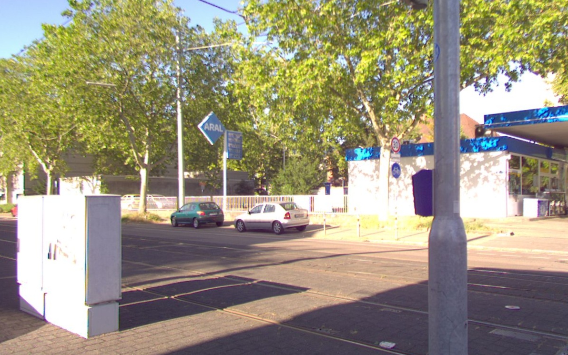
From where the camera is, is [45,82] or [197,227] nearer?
[197,227]

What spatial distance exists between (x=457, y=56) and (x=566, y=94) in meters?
55.7

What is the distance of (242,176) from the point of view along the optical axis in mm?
59238

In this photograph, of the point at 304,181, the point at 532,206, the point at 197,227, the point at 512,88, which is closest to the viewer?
the point at 512,88

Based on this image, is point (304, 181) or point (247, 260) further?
point (304, 181)

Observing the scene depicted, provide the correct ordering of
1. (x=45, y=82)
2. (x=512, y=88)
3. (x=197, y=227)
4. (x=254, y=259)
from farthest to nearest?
1. (x=45, y=82)
2. (x=197, y=227)
3. (x=512, y=88)
4. (x=254, y=259)

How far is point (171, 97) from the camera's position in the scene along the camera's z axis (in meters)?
37.9

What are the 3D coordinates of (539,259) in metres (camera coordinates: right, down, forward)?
(6.19, 1.92, 11.01)

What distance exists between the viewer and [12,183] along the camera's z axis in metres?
67.9

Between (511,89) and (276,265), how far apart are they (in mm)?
15201

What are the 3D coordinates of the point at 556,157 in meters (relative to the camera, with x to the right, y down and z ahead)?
(16.23, -1.15, 27.14)

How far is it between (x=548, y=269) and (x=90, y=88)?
28.6 m

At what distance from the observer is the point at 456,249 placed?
14445 mm

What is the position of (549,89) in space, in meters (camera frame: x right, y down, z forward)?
(33.74, -10.88, 58.28)

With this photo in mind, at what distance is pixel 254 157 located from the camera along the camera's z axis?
61.2 meters

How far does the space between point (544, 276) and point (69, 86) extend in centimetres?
3045

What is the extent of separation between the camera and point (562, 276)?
306 inches

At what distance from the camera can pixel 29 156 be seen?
44.4 meters

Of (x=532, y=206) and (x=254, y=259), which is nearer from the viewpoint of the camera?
(x=254, y=259)

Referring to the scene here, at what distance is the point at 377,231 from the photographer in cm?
2008

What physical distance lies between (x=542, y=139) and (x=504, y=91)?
922cm

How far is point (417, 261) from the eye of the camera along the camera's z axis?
394 inches

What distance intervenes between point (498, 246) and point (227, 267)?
9.41m
